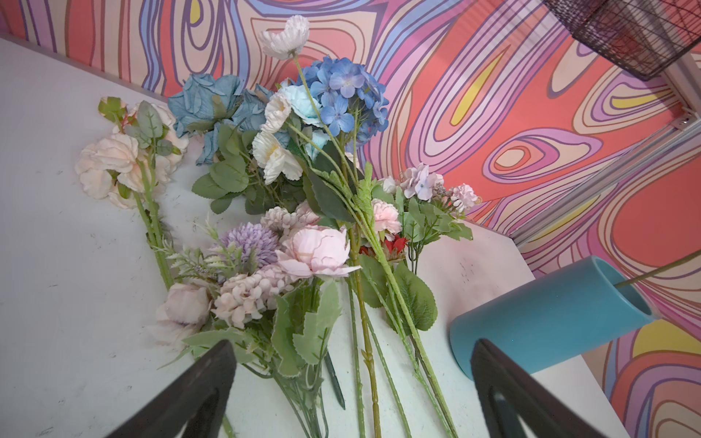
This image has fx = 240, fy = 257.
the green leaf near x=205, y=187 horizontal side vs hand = Left.
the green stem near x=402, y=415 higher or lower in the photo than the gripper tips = Lower.
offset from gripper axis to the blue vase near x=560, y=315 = Right by 23.3 cm and down by 12.6 cm.
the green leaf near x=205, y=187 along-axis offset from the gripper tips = 22.4 cm.
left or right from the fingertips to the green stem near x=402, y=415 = Right.
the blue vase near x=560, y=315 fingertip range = 29.5 cm.
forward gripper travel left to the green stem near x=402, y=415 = 9.1 cm.
